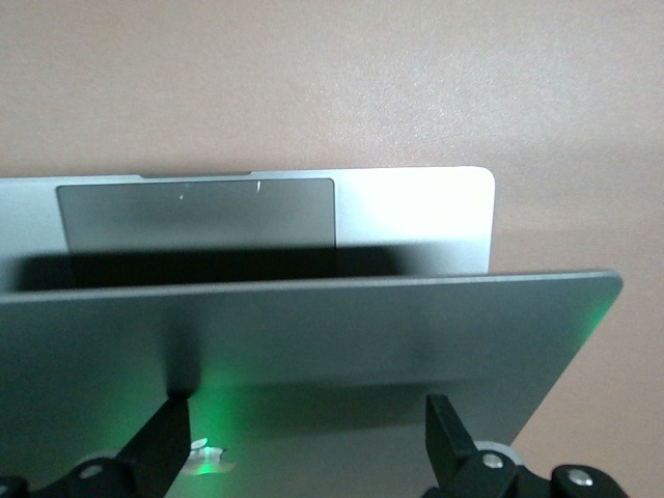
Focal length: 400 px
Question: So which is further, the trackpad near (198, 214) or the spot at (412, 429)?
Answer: The trackpad near (198, 214)

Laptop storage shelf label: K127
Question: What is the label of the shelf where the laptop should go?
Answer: The laptop should go on the shelf labelled K127.

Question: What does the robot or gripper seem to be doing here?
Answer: It seems to be opening or closing a laptop by its lid.

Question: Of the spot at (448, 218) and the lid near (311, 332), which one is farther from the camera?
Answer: The spot at (448, 218)

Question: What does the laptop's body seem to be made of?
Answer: It seems to be made of silver-grey metal.

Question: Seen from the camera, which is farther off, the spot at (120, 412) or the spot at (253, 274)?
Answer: The spot at (253, 274)

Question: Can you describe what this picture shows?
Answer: A partly open silver laptop sits on a plain tan surface, with two black gripper fingers at the bottom of the view and a green glow on the lid.

